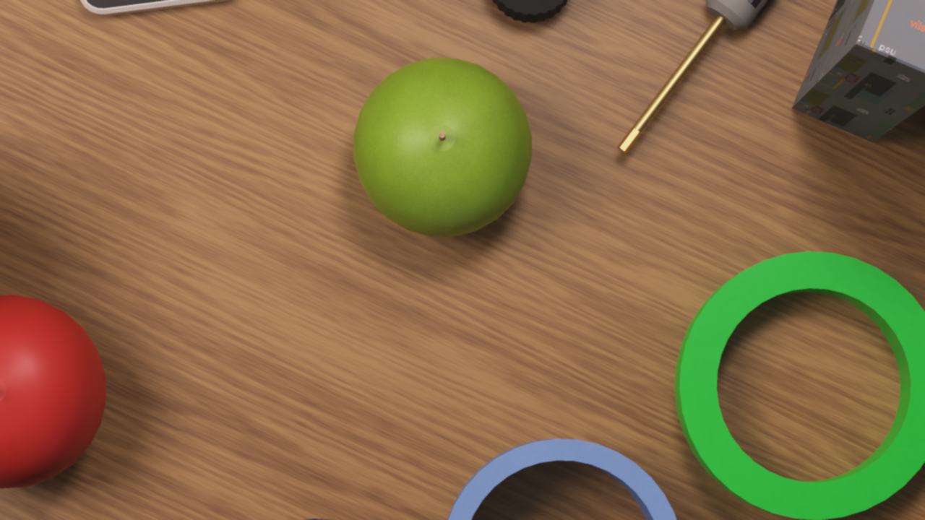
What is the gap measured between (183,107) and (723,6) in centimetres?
22.0

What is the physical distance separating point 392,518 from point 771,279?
17.8 cm

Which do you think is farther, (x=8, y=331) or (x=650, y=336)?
(x=650, y=336)

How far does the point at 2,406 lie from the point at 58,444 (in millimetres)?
27

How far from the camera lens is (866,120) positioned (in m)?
0.985

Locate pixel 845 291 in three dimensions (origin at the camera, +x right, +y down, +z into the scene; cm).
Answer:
(15.0, 1.2, 99.6)

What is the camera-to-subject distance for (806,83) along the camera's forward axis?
100.4 centimetres

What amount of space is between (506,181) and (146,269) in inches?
6.13

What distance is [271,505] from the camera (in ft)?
3.326

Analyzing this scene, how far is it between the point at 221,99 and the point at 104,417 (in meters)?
0.136

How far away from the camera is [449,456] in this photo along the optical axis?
1015 millimetres

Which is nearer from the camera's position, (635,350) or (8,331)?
(8,331)

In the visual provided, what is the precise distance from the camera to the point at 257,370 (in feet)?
3.339

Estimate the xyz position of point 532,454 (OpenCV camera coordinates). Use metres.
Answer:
(0.027, 0.074, 0.968)

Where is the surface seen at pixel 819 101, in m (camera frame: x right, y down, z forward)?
(0.138, -0.062, 0.986)

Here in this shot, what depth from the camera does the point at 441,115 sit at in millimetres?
961

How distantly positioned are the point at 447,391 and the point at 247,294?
0.293 ft

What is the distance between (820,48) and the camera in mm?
1007

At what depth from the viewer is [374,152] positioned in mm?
969

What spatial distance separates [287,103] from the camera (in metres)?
1.025
